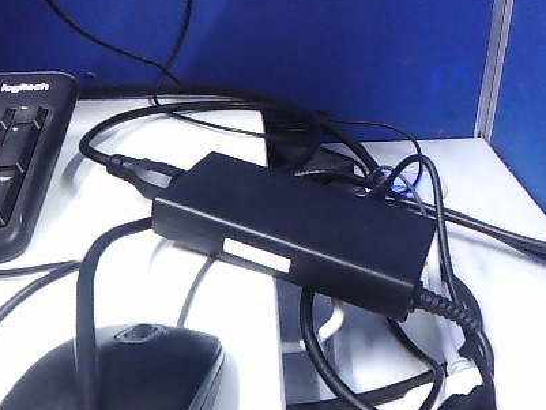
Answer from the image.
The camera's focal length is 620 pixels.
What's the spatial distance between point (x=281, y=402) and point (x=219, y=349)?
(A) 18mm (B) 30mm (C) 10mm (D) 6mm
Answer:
(B) 30mm
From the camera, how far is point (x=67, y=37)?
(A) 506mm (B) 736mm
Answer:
(A) 506mm
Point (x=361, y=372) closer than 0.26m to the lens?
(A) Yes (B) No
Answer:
(B) No
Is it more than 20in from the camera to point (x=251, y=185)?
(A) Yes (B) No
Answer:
(B) No
